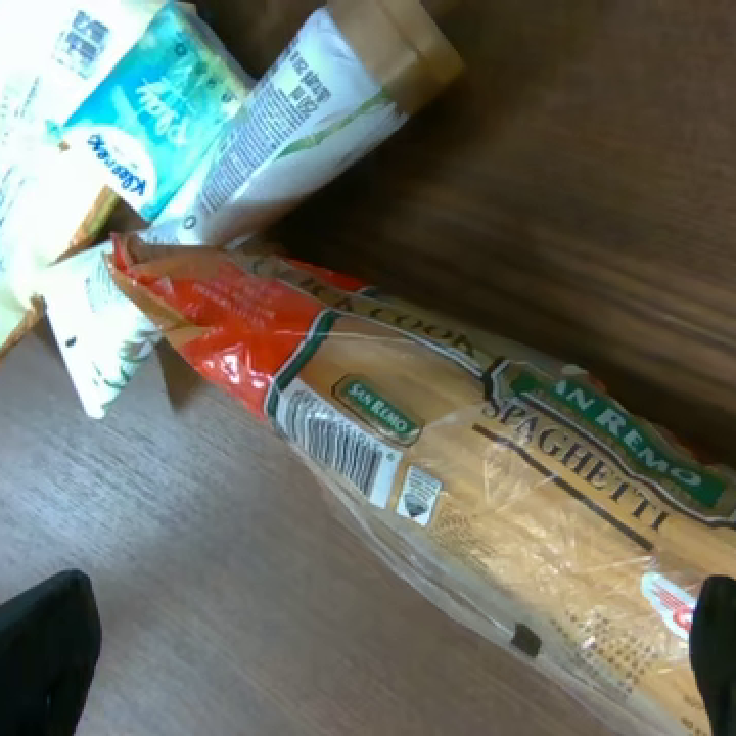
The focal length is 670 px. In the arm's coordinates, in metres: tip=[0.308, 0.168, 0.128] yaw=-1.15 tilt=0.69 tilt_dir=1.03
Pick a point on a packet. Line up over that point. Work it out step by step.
Packet: at (528, 501)
Going straight down, the gripper lands at: (534, 538)
Offset right in the image: about -0.001 m
Offset up in the image: about 0.009 m
Image right, in the arm's axes = (cos(yaw), sin(yaw)) = (cos(-1.15), sin(-1.15)) = (0.408, -0.913)
Image up, in the arm's axes = (-sin(yaw), cos(yaw)) = (0.913, 0.408)
Move = offset right * image right + offset up * image up = -0.001 * (0.408, -0.913) + 0.009 * (0.913, 0.408) = (0.008, 0.005) m
Target = tip + move = (0.308, 0.168) + (0.008, 0.005) = (0.316, 0.173) m
Distance to move = sqrt(0.008^2 + 0.005^2) = 0.009 m
Lined up already (within 0.02 m)? 0.009 < 0.02, so yes
